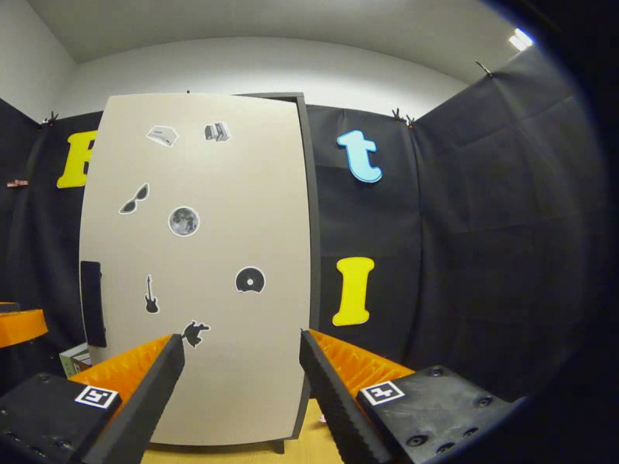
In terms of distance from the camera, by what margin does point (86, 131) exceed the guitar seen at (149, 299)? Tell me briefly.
Something like 0.353 meters.
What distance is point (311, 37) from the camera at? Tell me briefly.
Around 1.183 meters.
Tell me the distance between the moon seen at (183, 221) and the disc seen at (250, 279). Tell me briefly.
It comes to 0.135 meters.
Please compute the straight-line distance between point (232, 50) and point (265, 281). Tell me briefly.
Just about 1.484 meters.
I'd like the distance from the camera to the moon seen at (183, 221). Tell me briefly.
0.317 meters or so.
